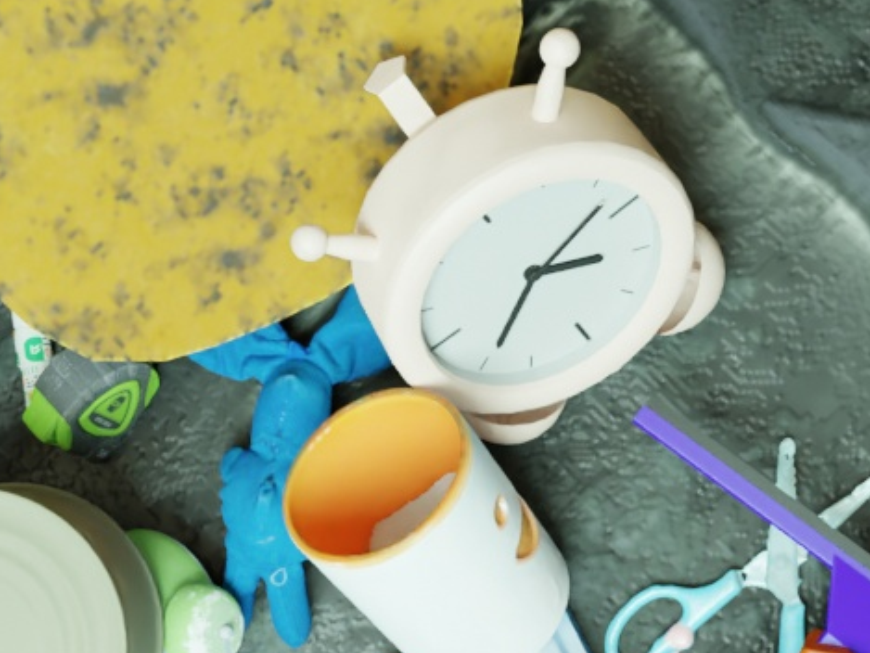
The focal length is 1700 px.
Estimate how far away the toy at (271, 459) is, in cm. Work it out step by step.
Edge pixels: (254, 330), (303, 644)
Real size ≈ 14.1 cm
Apparent size = √((303 − 254)² + (644 − 330)²) = 318 px
Distance = focal length × real size / apparent size = 1700 × 14.1 / 318 = 75.4 cm
